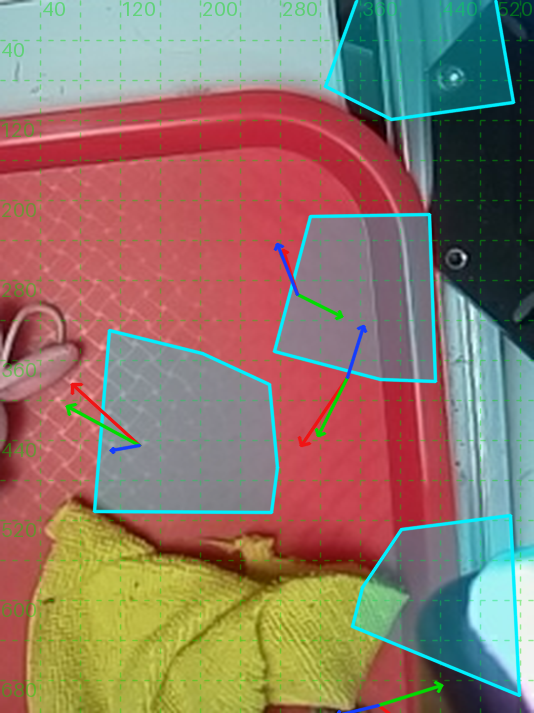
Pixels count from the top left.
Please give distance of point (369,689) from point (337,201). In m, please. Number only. 0.176
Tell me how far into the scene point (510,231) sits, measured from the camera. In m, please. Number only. 0.273
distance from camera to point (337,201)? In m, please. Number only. 0.287
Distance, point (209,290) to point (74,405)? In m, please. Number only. 0.065
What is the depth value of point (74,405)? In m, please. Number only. 0.292
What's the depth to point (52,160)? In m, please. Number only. 0.280
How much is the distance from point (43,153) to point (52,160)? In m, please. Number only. 0.005
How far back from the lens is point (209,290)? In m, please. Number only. 0.289
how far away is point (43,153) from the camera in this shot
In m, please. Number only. 0.276
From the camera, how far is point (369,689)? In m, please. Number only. 0.305
